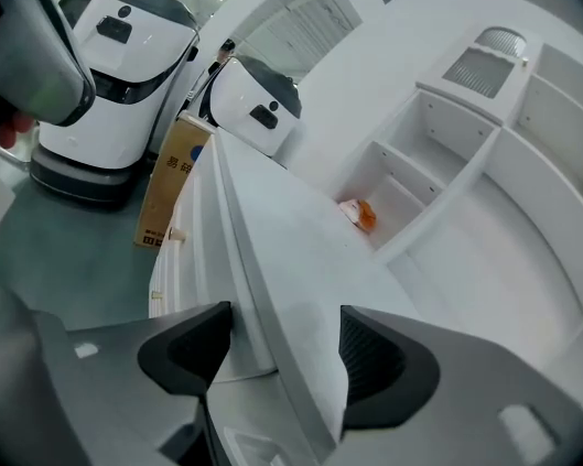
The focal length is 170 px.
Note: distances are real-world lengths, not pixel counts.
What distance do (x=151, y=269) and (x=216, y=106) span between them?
0.847 metres

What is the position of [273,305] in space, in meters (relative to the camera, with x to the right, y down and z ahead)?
(-0.011, 0.046, 0.100)

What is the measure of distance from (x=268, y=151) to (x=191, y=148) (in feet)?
1.781

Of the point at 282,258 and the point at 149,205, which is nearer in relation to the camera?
the point at 282,258

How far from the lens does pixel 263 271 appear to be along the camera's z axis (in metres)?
0.107

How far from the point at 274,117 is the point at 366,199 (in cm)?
64.9

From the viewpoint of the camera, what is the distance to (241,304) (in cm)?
9.9

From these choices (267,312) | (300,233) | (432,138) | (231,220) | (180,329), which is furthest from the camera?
(432,138)

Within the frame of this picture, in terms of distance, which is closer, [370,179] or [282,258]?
[282,258]

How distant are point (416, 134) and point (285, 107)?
2.164 feet

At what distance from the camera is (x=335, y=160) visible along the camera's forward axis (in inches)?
31.38

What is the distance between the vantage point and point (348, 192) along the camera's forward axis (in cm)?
58.6

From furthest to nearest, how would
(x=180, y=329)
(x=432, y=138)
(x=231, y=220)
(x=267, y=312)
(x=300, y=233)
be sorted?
(x=432, y=138) → (x=300, y=233) → (x=231, y=220) → (x=267, y=312) → (x=180, y=329)

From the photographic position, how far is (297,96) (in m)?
0.776

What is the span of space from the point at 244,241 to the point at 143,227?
0.818 metres

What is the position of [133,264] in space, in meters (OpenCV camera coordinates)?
(-0.718, 0.154, 0.583)

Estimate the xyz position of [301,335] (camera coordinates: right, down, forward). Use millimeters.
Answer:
(6, 59, 87)

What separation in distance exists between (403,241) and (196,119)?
0.764 meters

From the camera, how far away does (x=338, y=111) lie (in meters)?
0.849

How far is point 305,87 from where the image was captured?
3.820 ft

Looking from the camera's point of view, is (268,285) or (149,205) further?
(149,205)

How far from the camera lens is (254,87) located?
62.8 centimetres

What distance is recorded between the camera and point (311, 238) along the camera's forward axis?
16.0 cm
